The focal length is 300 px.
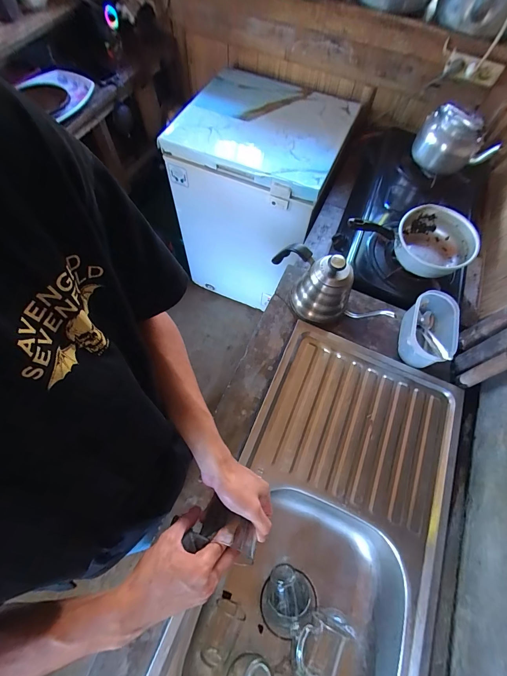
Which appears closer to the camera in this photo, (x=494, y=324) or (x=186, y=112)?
(x=494, y=324)

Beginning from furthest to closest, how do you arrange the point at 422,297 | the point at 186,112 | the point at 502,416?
1. the point at 186,112
2. the point at 422,297
3. the point at 502,416

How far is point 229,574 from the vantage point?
1.977 ft

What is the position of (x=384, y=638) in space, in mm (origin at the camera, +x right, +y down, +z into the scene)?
(234, 537, 543)

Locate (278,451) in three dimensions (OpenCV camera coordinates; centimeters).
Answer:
(4.9, 22.5, 60.1)

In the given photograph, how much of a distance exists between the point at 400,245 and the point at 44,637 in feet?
3.07

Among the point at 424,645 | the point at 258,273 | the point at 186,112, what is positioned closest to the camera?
the point at 424,645

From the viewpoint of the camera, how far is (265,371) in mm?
666

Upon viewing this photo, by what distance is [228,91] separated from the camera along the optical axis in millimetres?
1281

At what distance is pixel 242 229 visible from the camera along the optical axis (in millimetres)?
1294

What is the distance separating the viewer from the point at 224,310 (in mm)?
1743

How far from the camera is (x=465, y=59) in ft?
3.02

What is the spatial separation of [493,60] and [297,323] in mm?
1008

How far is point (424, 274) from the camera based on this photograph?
2.603ft

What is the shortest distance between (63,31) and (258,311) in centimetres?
134.4

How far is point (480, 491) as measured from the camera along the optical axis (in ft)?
1.89

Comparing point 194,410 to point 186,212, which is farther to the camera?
point 186,212

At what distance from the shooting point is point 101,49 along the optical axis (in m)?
1.15

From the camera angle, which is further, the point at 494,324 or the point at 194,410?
the point at 494,324

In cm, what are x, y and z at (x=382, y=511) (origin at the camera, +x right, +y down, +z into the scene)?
(24.2, 32.6, 57.1)

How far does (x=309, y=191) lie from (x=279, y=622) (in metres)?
1.09

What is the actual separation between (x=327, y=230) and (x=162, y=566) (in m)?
0.96

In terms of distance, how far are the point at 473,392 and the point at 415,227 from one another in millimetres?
465
